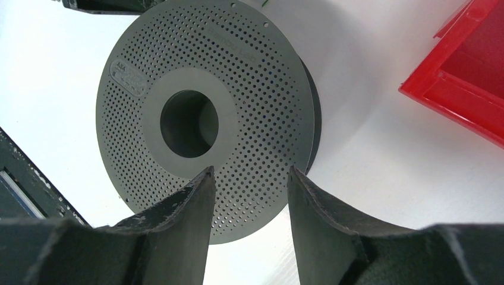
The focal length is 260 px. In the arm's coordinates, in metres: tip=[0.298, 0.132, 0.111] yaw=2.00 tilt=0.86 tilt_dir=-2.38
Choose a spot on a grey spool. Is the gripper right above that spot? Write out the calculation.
Grey spool: at (198, 56)
Spot straight below the gripper: (270, 161)
Gap right in the image ≈ -0.059 m
Gap up in the image ≈ 0.079 m
Image right, in the arm's axes = (cos(yaw), sin(yaw)) = (cos(2.00), sin(2.00)) = (-0.416, 0.909)
Image up, in the arm's axes = (-sin(yaw), cos(yaw)) = (-0.909, -0.416)
Move = gap right × image right + gap up × image up = -0.059 × (-0.416, 0.909) + 0.079 × (-0.909, -0.416) = (-0.047, -0.086) m
Goal = tip + move = (0.298, 0.132) + (-0.047, -0.086) = (0.251, 0.046) m
Length of the move = √((-0.047)² + (-0.086)²) = 0.098 m
Lined up (within 0.02 m)? 0.098 ≥ 0.02, so no
